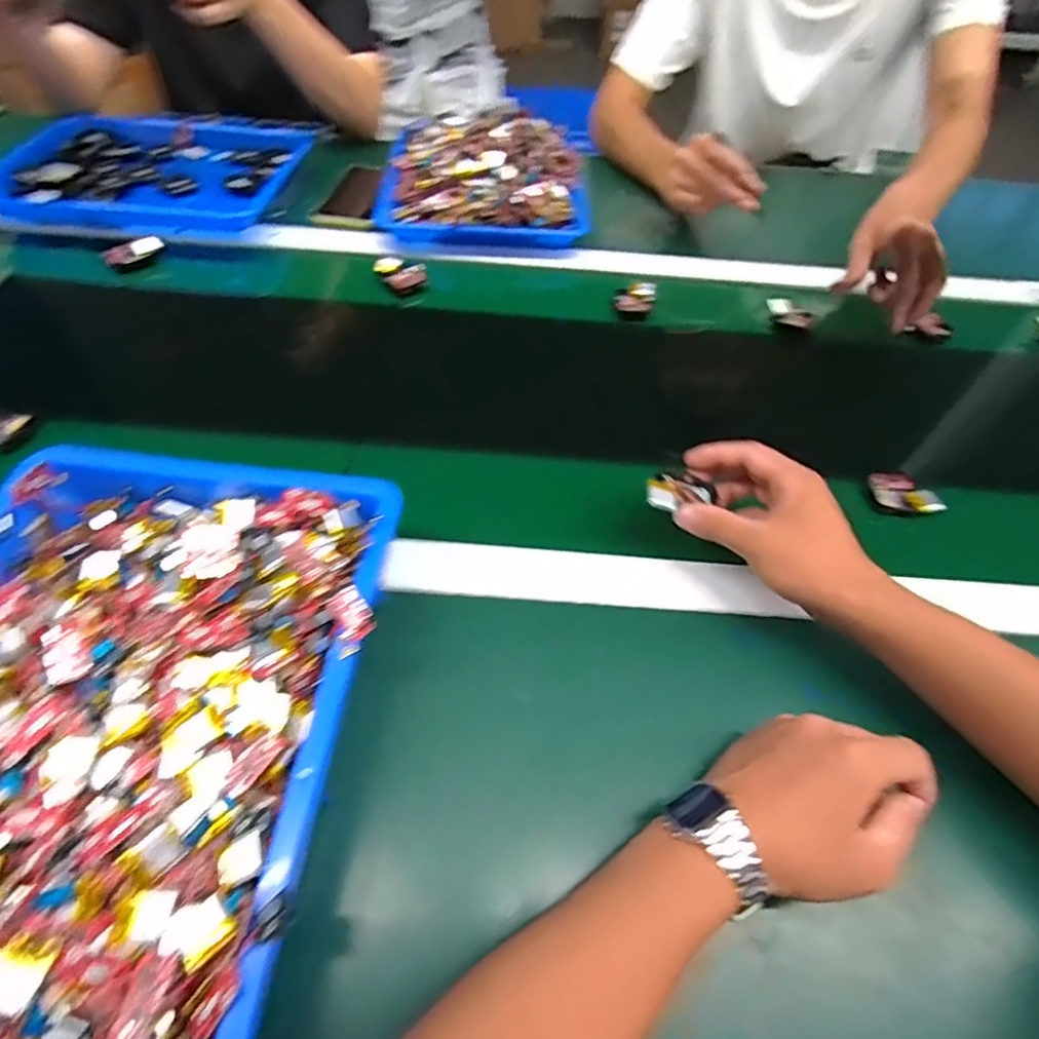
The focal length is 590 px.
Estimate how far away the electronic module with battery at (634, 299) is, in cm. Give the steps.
Opposite edges: (612, 301), (655, 301)
Actual size ≈ 4.8 cm
Apparent size = 655 - 612 = 43 px
Depth = focal length · actual size / apparent size = 590 · 4.8 / 43 = 65.9 cm
